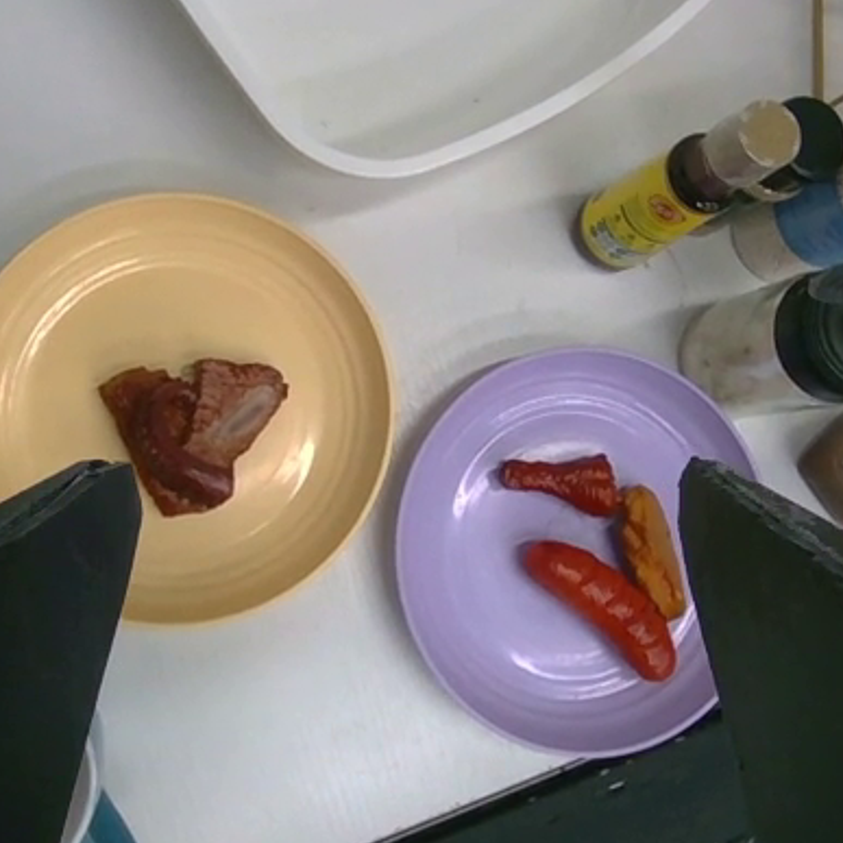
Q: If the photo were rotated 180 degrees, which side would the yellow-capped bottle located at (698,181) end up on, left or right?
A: Left
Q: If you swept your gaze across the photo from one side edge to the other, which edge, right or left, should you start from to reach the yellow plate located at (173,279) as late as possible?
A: Right
